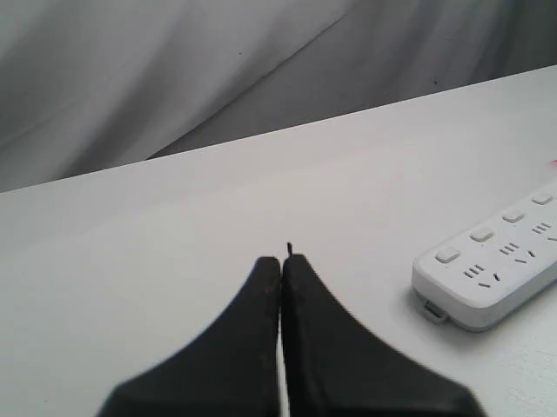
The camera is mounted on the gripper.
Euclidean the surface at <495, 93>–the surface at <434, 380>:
0.737 m
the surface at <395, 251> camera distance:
0.407 m
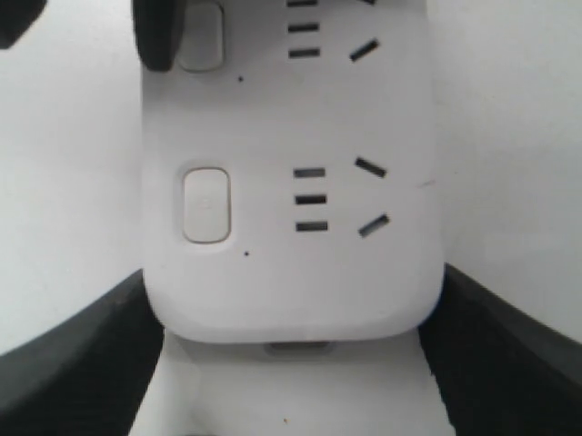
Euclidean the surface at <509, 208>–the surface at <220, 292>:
0.084 m
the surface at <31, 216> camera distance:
0.136 m
